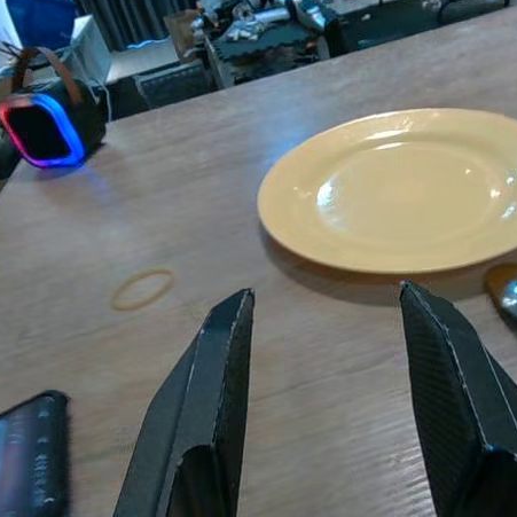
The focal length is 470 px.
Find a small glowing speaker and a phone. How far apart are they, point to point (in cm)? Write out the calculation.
Small glowing speaker: pixel (53, 122), depth ≈ 50.7 cm
Phone: pixel (5, 468), depth ≈ 21.2 cm
Offset in the image plane ≈ 26.4 cm
Depth offset = 50.7 − 21.2 = 29.5 cm
Total distance = √(offset in the image plane² + depth offset²) = √(26.4² + 29.5²) = 39.6 cm
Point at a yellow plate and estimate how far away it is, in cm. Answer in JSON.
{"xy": [438, 189], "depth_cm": 32.6}
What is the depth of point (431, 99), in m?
0.46
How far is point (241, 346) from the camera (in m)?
0.09
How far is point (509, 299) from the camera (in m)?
0.23
